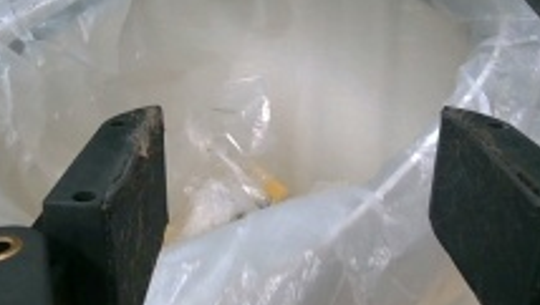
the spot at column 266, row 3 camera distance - 29.7 centimeters
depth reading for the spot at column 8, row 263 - 6.4 centimeters
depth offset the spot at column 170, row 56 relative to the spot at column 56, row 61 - 5.2 centimeters
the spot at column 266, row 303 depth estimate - 11.9 centimeters
